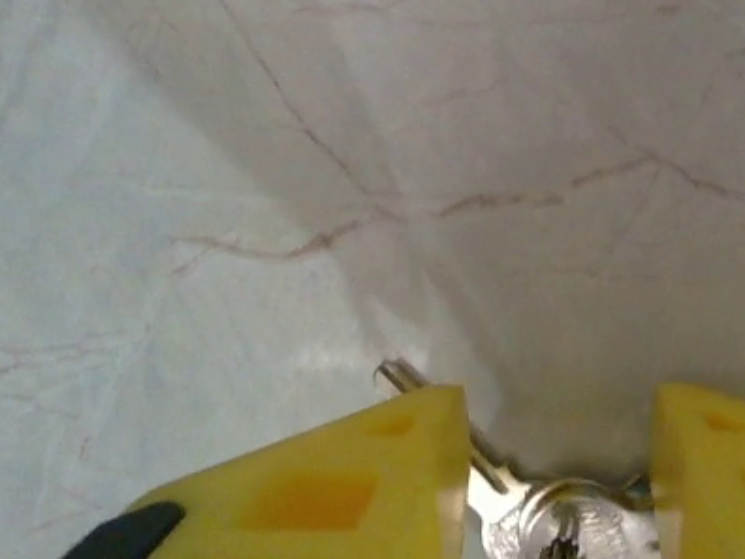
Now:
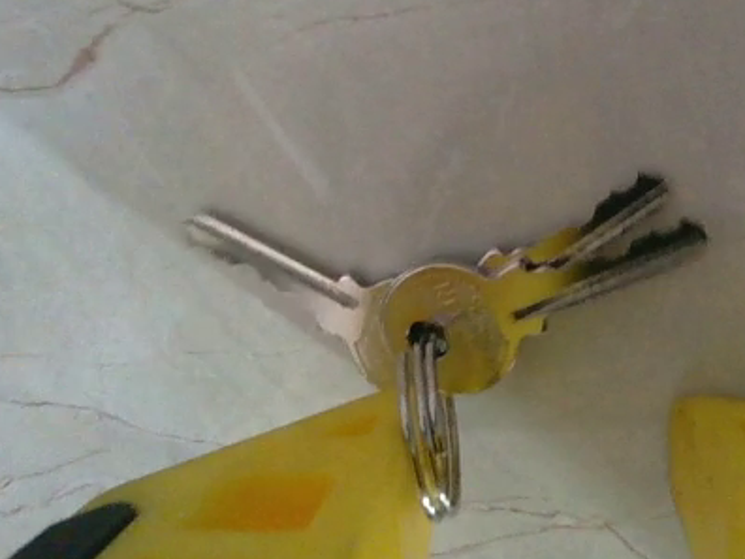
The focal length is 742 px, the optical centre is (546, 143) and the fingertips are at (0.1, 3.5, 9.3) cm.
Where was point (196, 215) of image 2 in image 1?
[385, 364]
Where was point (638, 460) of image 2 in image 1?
out of view
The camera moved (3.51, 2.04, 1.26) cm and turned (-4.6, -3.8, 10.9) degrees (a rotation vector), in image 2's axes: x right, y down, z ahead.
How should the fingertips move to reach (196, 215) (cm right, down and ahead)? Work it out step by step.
Match in image 1: (385, 364)
Lens distortion: small
With the camera's turn undone = (385, 364) rotated by (4.6, 3.8, -10.9) degrees = (476, 320)
Shift in x = 476 - 196 = 280 px
Pixels from centre = 476 - 546 = -70 px
Depth = (focal length × move right - pixels from centre × move ahead) / shift = (742 × 3.51 - (-70) × 1.26) / 280 = (2604.42 - (-88.2)) / 280 = 2692.62 / 280 = 9.6 cm
Right of the camera = (x - centre x) × depth / focal length = (196 - 546) × 9.6 / 742 = -4.5 cm
Down from the camera = (y - centre y) × depth / focal length = (215 - 143) × 9.6 / 742 = 0.9 cm
Offset = (right, down, depth) - fingertips = (-4.5, 0.9, 9.6) - (0.1, 3.5, 9.3) = (-4.6, -2.6, 0.3) cm
If I closed now, would that point be between the fingertips? no
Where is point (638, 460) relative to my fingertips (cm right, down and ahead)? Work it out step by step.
Match in image 1: out of view, so can't triangulate
Estimated depth ≈ 9.4 cm
Right of the camera = (x - centre x) × depth / focal length = (638 - 546) × 9.4 / 742 = 1.2 cm
Down from the camera = (y - centre y) × depth / focal length = (460 - 143) × 9.4 / 742 = 4.0 cm
Offset = (right, down, depth) - fingertips = (1.2, 4.0, 9.4) - (0.1, 3.5, 9.3) = (1.1, 0.5, 0.1) cm
If I closed now, would that point be between the fingertips? yes
